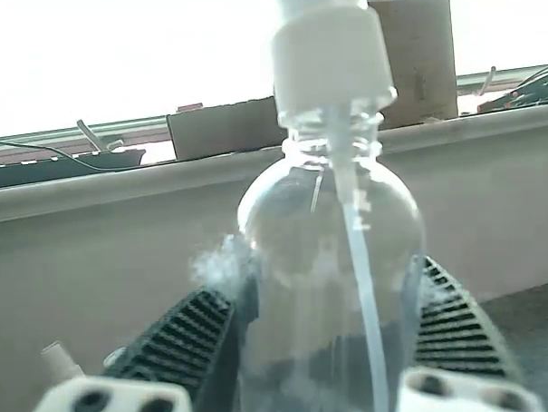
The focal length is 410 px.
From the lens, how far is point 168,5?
68.7 cm

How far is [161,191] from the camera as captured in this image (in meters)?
0.438

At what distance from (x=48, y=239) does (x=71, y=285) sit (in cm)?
5.4

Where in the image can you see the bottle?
(329, 287)

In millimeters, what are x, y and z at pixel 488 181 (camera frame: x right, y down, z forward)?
(292, -33, 559)

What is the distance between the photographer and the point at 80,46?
2.186 ft

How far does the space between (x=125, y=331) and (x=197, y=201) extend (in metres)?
0.163

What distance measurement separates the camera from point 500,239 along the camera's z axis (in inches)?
22.69

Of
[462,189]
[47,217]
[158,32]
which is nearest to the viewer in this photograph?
[47,217]

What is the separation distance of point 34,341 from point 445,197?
515mm

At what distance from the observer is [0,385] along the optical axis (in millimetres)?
431

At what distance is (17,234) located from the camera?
0.419 metres

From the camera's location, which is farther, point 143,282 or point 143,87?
point 143,87

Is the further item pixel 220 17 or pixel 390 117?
pixel 220 17

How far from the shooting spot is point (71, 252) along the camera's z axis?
0.433 meters

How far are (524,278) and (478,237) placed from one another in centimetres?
10.7

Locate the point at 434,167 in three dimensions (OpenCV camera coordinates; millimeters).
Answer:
(208, -50, 531)

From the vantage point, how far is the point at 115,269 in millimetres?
446
